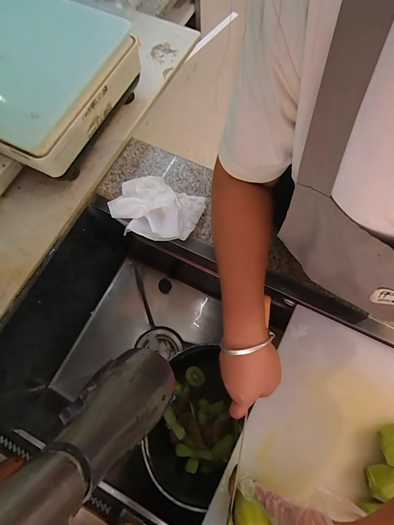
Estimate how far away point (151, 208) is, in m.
0.42
